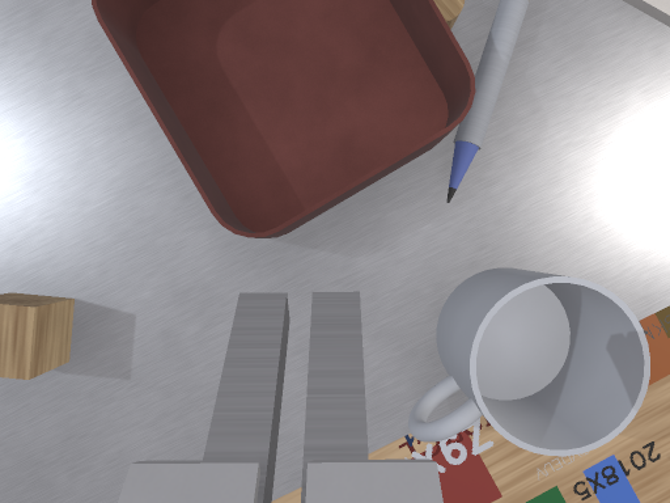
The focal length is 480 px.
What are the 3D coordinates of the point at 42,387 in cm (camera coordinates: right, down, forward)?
(-18.7, 8.6, 30.7)

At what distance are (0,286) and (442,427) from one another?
0.925ft

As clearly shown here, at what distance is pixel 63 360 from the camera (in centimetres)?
29.9

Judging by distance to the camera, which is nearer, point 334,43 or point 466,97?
point 466,97

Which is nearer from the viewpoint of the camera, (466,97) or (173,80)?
(466,97)

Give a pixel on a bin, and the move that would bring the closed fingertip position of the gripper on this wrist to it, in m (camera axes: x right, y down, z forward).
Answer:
(291, 96), offset (-0.019, -0.109, 0.182)

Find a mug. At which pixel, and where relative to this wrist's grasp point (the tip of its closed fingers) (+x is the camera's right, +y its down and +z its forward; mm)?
(537, 362), offset (135, 57, 184)

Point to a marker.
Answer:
(487, 87)

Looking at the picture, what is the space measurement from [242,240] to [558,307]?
20.3cm

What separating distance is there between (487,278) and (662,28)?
196mm

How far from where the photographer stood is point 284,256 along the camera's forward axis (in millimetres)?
305

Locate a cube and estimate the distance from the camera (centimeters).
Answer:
(34, 334), 26.7 centimeters

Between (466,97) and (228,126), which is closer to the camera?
(466,97)

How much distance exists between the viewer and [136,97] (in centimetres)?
30.3

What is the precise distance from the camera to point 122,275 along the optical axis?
305 mm

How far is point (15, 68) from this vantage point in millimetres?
302

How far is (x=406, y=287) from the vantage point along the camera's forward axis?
30.5 centimetres

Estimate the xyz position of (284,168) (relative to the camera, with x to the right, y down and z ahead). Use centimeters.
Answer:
(-3.2, -5.2, 30.0)

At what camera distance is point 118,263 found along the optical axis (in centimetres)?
30.5

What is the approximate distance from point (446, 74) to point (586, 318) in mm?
162

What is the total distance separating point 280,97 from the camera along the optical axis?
299 mm
